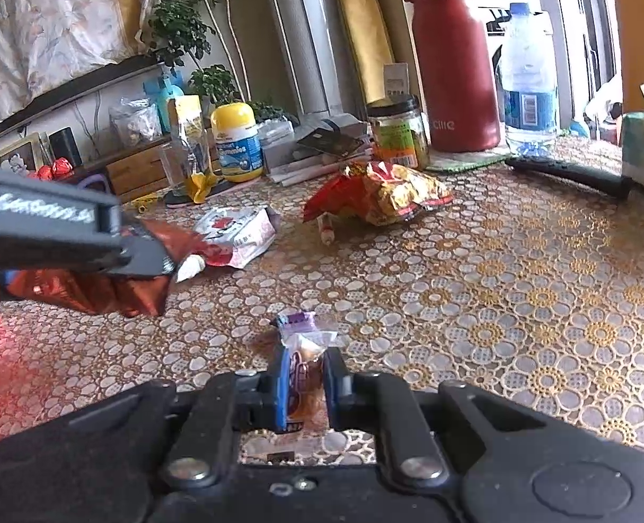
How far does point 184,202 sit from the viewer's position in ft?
1.70

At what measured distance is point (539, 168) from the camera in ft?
1.16

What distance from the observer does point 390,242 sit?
0.30 m

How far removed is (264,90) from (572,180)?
5.187 feet

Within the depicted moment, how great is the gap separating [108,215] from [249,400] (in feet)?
0.23

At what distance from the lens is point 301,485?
0.05 metres

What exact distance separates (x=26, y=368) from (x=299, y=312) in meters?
0.23

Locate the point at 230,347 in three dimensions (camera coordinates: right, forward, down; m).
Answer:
(-0.054, 0.227, 0.051)

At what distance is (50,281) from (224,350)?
112 mm

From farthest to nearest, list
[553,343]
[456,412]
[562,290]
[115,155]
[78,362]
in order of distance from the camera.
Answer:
1. [115,155]
2. [78,362]
3. [562,290]
4. [553,343]
5. [456,412]

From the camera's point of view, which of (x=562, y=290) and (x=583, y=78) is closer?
(x=562, y=290)

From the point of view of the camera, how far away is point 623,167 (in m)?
0.30

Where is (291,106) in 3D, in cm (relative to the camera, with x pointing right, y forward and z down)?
(-13.4, 170.7, -70.6)

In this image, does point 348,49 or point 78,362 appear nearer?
point 78,362

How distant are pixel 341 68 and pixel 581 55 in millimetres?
1503

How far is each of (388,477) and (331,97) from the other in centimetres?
167.2

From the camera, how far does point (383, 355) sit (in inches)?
7.76

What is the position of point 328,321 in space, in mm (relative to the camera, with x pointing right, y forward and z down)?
(4, 231, 35)

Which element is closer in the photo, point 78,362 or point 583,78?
point 78,362

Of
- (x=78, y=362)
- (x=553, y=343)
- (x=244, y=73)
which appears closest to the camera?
(x=553, y=343)

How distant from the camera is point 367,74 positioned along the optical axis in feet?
4.74

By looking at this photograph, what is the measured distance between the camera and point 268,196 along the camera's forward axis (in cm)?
46.2

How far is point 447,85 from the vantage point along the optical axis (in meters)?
0.43
